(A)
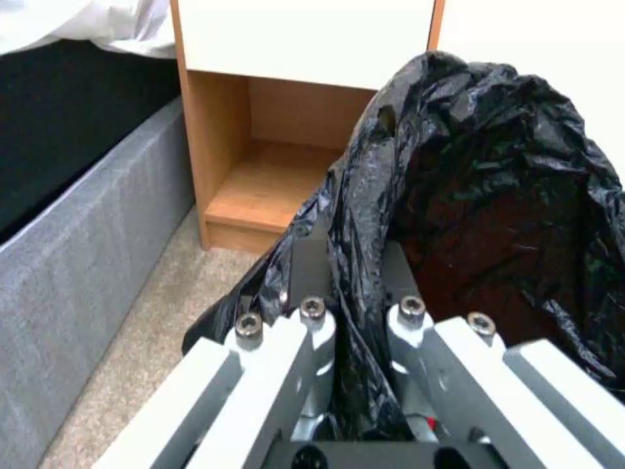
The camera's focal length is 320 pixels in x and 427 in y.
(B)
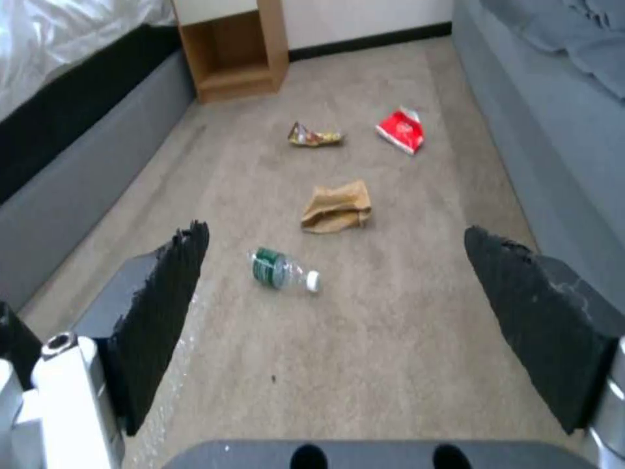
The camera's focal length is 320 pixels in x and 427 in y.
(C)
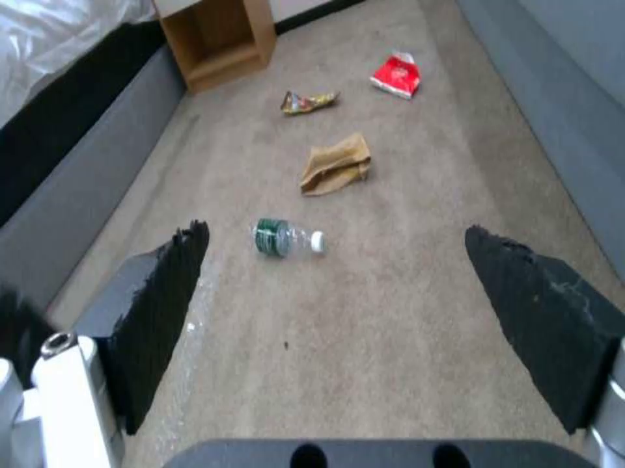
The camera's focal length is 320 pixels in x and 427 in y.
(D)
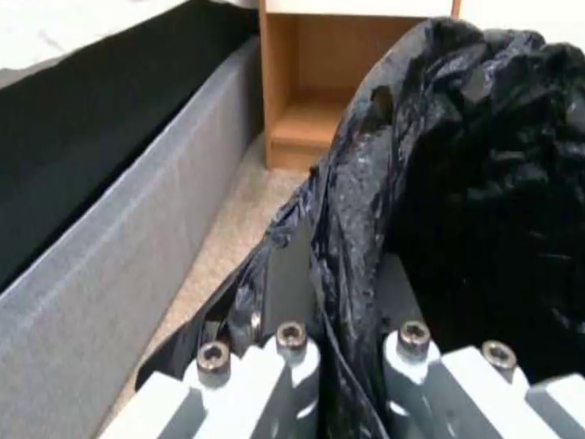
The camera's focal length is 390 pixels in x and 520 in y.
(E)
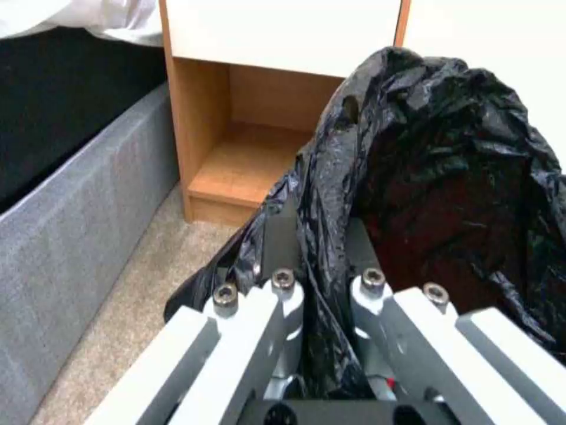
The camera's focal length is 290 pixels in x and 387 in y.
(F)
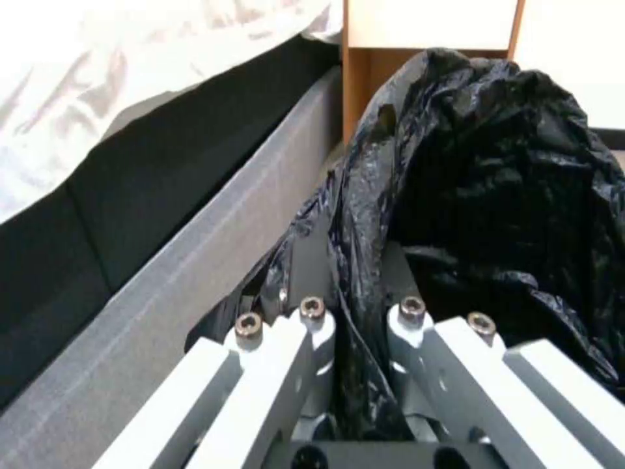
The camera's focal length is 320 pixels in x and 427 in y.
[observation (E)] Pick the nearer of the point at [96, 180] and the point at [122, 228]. The point at [96, 180] is closest.
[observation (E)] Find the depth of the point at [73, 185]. I'd estimate 16.4 inches.
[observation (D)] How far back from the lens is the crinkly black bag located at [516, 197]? Close to 7.3 inches.
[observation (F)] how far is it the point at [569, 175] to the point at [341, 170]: Approximately 5.2 inches.
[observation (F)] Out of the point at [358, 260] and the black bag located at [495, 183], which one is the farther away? That would be the black bag located at [495, 183].
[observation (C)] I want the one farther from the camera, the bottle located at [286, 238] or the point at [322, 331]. The bottle located at [286, 238] is further away.
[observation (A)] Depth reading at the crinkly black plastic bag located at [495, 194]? Its depth is about 6.8 inches.
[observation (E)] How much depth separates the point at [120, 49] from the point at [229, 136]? That's about 10.5 inches.
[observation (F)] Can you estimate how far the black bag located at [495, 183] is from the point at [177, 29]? It's about 13.0 inches.
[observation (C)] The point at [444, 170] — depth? Estimated at 27.5 inches.
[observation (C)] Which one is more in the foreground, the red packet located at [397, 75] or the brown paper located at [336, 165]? Should be the brown paper.
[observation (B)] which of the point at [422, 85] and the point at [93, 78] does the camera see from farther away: The point at [422, 85], by depth.
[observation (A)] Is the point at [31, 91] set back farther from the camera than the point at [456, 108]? yes
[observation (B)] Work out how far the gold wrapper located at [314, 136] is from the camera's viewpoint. 44.0 inches from the camera.
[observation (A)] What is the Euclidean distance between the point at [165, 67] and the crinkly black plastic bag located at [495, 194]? The distance is about 26.1 inches.
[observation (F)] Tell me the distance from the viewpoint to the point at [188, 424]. Depth: 2.8 inches.
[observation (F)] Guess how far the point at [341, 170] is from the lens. The camera is 5.3 inches from the point at [341, 170].
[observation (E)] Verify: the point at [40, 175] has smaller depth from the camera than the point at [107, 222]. yes
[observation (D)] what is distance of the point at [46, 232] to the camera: About 17.3 inches.
